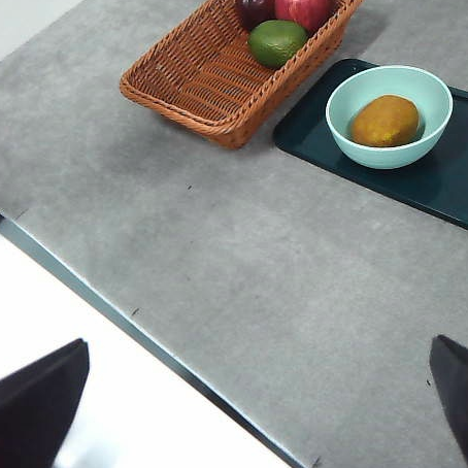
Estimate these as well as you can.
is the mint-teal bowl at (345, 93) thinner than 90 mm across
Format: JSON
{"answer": false}
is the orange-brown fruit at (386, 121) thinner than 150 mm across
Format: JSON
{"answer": true}
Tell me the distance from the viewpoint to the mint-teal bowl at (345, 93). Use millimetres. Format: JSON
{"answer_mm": 491}
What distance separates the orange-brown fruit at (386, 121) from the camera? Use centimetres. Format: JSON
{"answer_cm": 45.7}
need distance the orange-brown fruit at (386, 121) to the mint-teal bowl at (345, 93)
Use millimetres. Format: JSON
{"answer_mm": 61}
